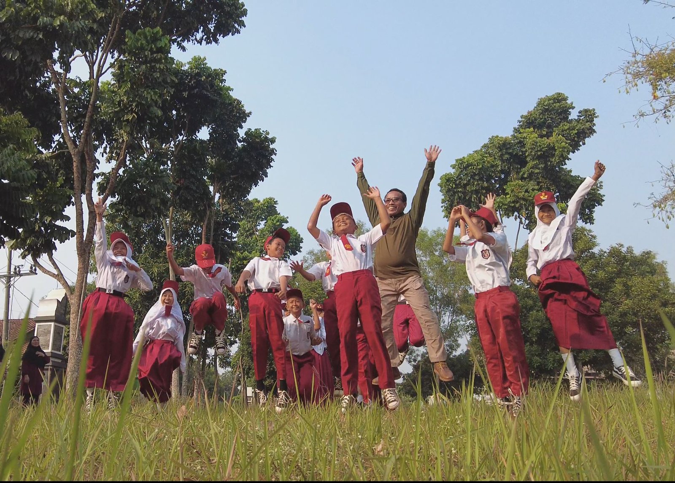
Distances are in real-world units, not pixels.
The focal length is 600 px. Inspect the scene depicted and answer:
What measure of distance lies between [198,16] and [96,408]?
15621 mm

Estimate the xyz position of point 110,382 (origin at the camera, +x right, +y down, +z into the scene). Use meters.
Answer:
(-2.59, 1.61, 6.89)

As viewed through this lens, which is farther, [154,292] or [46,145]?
[154,292]

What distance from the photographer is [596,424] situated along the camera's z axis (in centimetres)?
283

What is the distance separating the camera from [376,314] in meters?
5.64

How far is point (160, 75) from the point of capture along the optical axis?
48.3 ft

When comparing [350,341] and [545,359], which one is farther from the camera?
[545,359]

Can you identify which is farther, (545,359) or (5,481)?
(545,359)

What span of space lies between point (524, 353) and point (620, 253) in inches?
901

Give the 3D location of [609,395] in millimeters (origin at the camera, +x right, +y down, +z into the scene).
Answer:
(2106, 1187, 4668)

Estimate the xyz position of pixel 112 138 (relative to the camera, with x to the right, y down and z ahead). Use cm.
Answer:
(-610, -281, 1639)

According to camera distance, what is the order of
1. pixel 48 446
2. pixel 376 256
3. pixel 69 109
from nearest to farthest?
pixel 48 446 → pixel 376 256 → pixel 69 109

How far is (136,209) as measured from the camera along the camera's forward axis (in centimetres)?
1555

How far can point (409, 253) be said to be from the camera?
6828 mm

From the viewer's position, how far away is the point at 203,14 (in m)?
17.4

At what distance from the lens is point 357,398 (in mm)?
7527

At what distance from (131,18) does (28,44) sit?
12.5ft

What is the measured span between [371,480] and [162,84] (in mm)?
14426

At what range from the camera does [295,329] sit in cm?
863

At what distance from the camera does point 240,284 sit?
23.7 feet

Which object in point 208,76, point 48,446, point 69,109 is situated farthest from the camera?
point 208,76

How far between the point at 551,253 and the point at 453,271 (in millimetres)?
32387

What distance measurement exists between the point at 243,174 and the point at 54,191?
34.0ft
